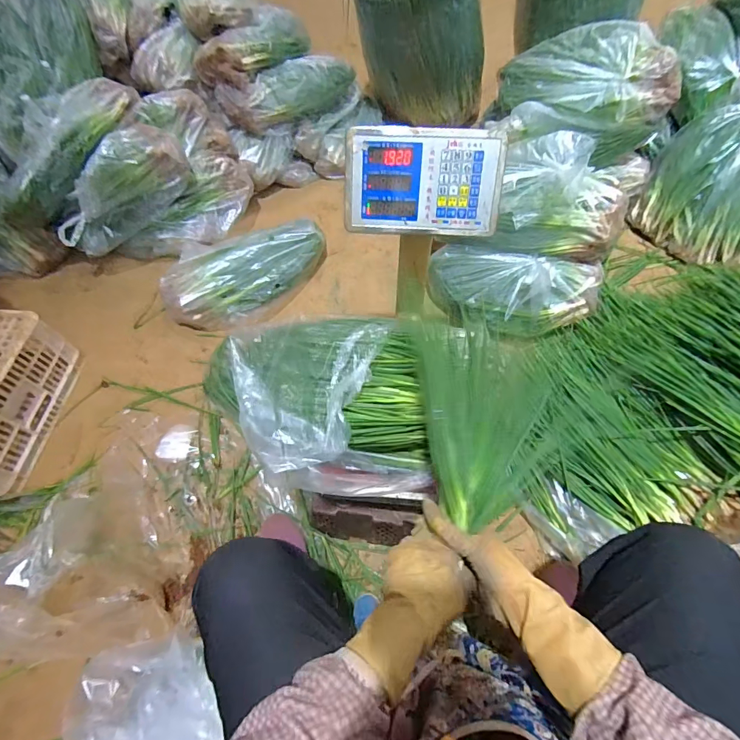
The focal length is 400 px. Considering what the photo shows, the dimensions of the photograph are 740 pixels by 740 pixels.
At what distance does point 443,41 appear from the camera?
1.190m

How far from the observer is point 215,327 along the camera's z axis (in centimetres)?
108.9

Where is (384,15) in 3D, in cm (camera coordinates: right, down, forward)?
(4.1, -102.0, 115.2)

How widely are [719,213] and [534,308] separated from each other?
2.021ft

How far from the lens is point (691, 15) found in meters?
1.226

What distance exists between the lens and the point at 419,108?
138.0 centimetres

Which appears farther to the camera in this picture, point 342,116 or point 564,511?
point 342,116

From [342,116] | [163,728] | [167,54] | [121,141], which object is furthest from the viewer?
[342,116]

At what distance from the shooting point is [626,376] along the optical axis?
0.878 meters

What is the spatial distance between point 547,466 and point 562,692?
21.40 inches

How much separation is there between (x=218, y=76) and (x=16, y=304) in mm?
844

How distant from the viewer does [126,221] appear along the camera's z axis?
1.103 m

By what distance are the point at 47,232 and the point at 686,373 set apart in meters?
1.669

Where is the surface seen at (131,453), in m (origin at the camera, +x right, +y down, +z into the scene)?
(-0.546, 0.191, 0.917)

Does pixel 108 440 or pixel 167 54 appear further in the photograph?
pixel 167 54

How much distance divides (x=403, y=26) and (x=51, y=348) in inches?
50.56

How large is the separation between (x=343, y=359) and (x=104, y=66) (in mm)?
1202

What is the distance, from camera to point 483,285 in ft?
3.238

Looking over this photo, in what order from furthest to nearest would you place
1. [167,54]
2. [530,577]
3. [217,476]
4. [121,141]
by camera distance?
[167,54]
[121,141]
[217,476]
[530,577]

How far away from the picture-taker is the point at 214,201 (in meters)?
1.183

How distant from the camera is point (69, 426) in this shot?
0.955 metres

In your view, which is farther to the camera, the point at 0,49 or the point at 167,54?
the point at 167,54

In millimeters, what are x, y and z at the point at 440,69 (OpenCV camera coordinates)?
(224, -949, 1265)
